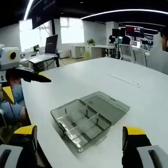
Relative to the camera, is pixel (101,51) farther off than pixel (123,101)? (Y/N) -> Y
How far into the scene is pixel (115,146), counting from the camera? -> roughly 0.201 metres
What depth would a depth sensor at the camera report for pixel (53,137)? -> roughly 0.233 metres
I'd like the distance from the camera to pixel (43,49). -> roughly 3.472 metres
